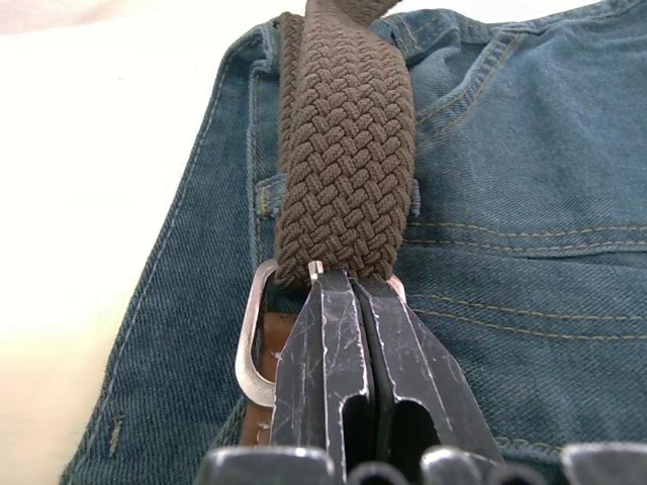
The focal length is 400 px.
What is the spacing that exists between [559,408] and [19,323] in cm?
14.4

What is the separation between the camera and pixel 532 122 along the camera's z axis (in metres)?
0.165

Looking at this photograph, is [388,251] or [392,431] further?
[388,251]

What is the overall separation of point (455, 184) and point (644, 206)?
68mm

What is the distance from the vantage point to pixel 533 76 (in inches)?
7.27

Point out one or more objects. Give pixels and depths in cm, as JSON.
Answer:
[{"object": "silver rectangular metal buckle", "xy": [253, 338], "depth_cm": 9.7}]

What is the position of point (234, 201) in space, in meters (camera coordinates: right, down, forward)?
(-0.031, -0.014, 0.137)

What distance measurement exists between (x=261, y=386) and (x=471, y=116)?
0.134 metres

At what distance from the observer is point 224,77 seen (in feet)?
0.562

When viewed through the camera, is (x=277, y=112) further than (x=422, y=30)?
No

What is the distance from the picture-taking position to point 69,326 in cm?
11.1

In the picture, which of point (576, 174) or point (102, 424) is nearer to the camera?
point (102, 424)

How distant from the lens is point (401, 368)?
0.206 feet

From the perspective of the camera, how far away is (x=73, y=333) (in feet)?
0.361

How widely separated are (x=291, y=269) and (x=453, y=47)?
6.20 inches

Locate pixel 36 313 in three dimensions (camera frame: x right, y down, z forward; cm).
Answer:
(-8.3, 2.1, 11.3)

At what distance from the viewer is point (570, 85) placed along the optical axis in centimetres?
17.9

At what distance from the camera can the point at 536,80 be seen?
0.599ft
